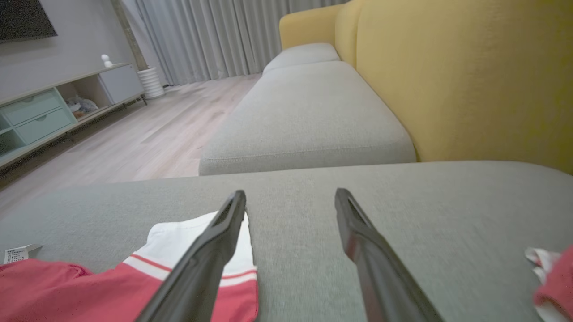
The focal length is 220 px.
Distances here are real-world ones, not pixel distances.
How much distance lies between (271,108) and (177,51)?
346.3 centimetres

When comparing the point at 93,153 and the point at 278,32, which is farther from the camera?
the point at 278,32

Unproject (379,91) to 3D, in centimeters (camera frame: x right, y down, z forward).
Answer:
(35.0, -33.5, 83.4)

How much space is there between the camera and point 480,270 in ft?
0.65

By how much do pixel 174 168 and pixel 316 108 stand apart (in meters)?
0.95

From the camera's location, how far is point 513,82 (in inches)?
13.53

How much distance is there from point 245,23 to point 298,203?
3557mm

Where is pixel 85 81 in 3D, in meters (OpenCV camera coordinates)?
(-2.002, -0.971, 2.109)

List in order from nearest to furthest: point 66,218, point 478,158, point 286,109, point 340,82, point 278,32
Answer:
1. point 66,218
2. point 478,158
3. point 286,109
4. point 340,82
5. point 278,32

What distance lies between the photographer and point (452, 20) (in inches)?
15.09

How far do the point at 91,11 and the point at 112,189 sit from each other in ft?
10.56

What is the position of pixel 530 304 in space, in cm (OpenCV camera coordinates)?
(19.8, 10.3, 16.7)

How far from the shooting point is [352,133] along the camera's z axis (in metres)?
0.53

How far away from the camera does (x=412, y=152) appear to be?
516 millimetres

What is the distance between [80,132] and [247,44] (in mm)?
2352

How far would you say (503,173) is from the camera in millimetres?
317

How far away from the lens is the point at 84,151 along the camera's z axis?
5.648 feet

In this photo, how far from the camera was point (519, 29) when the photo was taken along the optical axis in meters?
0.31

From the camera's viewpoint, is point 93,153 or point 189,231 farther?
point 93,153

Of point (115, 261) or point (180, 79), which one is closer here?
point (115, 261)

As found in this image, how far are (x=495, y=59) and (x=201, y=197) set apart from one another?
0.52m

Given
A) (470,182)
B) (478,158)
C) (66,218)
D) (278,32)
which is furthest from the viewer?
(278,32)

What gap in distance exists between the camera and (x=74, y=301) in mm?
209
